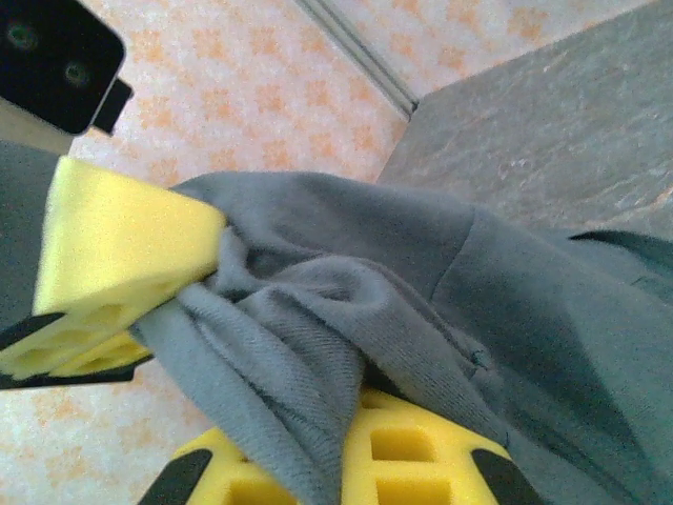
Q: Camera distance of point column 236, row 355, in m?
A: Roughly 0.071 m.
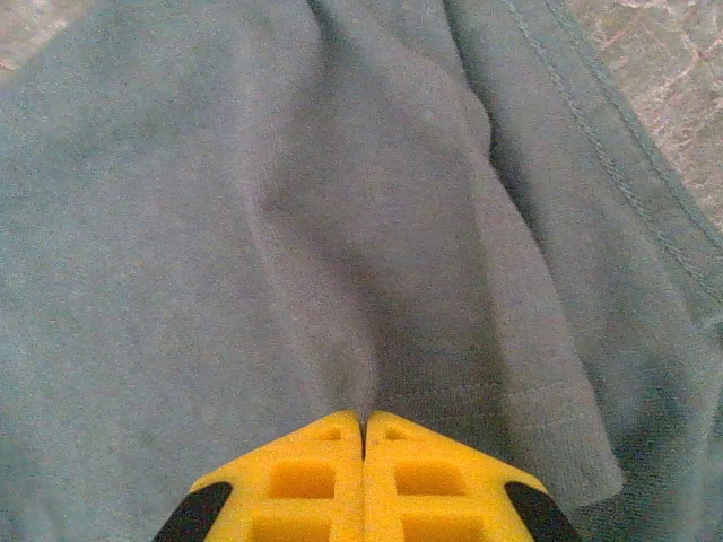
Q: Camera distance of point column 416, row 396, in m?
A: Roughly 0.104 m.
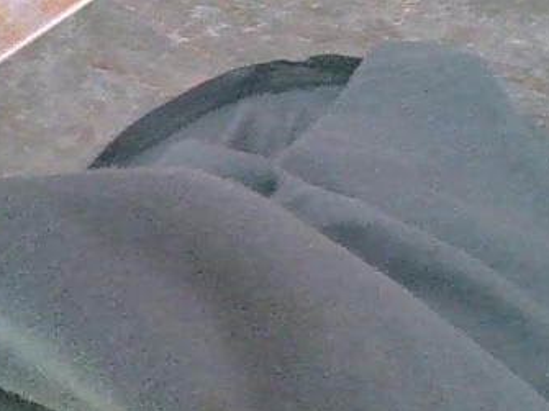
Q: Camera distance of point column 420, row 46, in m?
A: Roughly 0.360 m.
